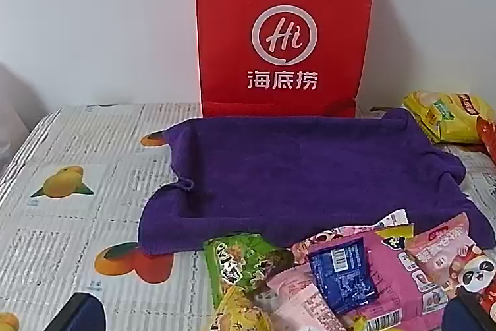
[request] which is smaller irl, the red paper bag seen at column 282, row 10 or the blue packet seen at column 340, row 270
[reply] the blue packet
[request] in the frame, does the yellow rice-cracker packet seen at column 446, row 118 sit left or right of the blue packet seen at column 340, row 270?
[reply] right
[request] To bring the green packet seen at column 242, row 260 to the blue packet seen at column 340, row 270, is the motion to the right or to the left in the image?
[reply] right
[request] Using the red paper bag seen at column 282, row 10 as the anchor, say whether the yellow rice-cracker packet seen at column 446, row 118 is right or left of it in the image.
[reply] right
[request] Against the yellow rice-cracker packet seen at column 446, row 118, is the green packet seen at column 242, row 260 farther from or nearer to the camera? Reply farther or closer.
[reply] closer
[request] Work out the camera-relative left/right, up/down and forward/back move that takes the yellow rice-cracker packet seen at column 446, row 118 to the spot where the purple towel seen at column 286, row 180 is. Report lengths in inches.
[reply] left: 10 inches / down: 4 inches / back: 3 inches
